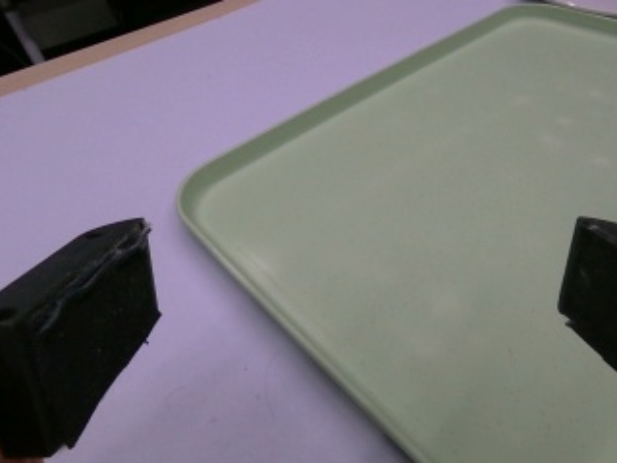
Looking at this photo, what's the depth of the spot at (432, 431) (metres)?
I'd say 0.146 m.
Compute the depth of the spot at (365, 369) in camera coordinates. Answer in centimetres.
Roughly 16.5 cm.
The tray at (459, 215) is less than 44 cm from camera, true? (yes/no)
Yes.
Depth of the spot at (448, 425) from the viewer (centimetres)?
Depth: 14.7 cm.
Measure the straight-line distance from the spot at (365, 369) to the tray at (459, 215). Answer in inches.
3.9 in or so.
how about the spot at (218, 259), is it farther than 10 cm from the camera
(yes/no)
Yes.
